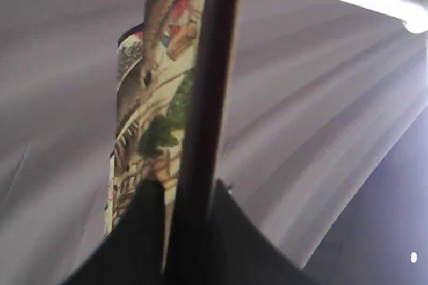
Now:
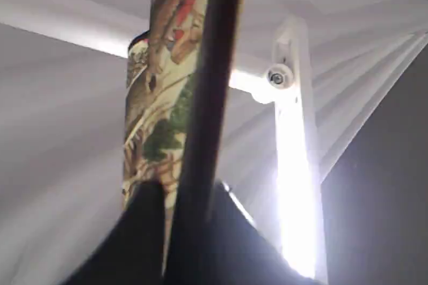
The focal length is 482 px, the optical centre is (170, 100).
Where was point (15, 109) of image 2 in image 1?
[93, 53]
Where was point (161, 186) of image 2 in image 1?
on the gripper
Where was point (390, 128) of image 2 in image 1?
out of view
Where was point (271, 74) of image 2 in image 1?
out of view
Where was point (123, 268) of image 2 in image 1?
on the gripper
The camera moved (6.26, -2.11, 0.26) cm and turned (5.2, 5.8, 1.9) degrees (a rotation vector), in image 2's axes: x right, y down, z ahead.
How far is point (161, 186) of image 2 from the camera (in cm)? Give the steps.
Match in image 1: it moves with the camera, so can't triangulate
Depth ~ 11.4 cm
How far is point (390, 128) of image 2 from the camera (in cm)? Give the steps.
Match in image 1: out of view, so can't triangulate
Depth ~ 294.5 cm
